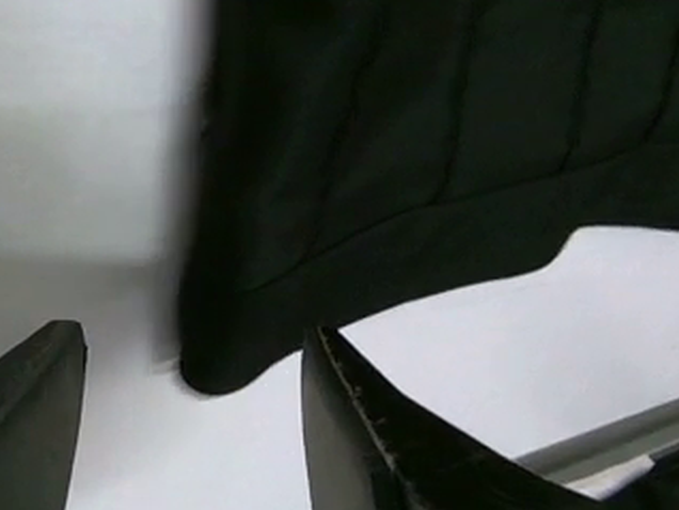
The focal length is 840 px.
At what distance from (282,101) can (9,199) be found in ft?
0.164

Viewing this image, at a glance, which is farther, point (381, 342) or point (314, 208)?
point (381, 342)

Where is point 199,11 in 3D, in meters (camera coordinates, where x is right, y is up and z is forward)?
(-0.024, 0.042, 0.141)

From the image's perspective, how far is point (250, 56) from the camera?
0.142 m

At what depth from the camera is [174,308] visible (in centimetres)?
18.0

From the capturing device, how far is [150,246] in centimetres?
16.5

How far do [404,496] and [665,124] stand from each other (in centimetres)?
20.1

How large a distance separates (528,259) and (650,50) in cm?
6.4

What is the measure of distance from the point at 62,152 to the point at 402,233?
8.8cm

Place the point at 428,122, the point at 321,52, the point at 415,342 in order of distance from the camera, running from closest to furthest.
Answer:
the point at 321,52, the point at 428,122, the point at 415,342

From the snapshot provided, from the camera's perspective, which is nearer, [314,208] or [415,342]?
[314,208]

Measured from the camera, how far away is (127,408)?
0.189 metres

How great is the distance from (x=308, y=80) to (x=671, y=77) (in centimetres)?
13.5

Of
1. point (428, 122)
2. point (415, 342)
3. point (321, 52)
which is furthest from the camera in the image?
point (415, 342)

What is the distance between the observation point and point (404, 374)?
0.257 meters

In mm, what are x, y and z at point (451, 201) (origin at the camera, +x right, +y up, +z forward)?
(26, 13, 207)

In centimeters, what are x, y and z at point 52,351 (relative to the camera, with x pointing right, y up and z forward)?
(-4.4, -1.5, 12.4)

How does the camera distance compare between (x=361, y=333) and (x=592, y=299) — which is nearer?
(x=361, y=333)

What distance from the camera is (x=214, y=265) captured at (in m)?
0.170

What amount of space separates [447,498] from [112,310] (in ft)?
0.358

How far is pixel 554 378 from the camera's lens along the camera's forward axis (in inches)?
12.89

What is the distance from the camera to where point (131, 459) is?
7.91 inches

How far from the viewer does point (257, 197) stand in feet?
0.515
